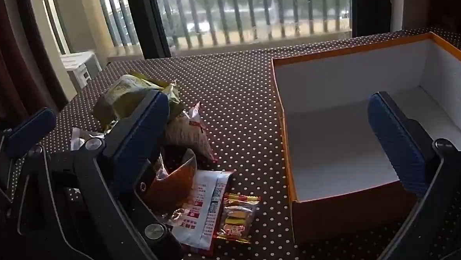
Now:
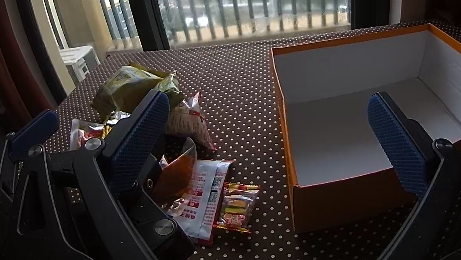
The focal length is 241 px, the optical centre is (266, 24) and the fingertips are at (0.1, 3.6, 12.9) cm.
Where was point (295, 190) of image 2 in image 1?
[295, 205]
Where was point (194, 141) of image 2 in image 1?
[195, 151]
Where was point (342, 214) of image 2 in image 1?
[342, 226]
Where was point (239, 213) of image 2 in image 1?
[239, 224]
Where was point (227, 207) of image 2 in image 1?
[227, 217]
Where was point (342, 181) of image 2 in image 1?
[343, 196]
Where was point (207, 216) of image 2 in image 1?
[207, 226]
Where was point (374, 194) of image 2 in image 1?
[376, 206]
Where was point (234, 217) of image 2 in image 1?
[234, 228]
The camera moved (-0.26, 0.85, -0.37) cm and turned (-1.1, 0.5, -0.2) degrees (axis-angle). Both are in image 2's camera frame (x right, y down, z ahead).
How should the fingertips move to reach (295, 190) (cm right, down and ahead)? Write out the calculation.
Match in image 1: (295, 205)
Lens distortion: too large to triangulate
Depth by eye: about 14.1 cm
Right of the camera: about 2.1 cm
Down from the camera: about 11.7 cm
From the fingertips = (right, down, depth) - fingertips = (2.1, 11.7, 14.1) - (0.1, 3.6, 12.9) = (2.0, 8.1, 1.2) cm
Would closing now pinch that exact spot? no
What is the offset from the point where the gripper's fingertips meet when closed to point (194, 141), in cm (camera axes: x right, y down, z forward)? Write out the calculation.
Match in image 1: (195, 151)
Lens distortion: too large to triangulate
Depth by eye: about 31.2 cm
Right of the camera: about -10.5 cm
Down from the camera: about 16.9 cm
From the fingertips = (right, down, depth) - fingertips = (-10.5, 16.9, 31.2) - (0.1, 3.6, 12.9) = (-10.6, 13.3, 18.3) cm
Would closing now pinch that exact spot? no
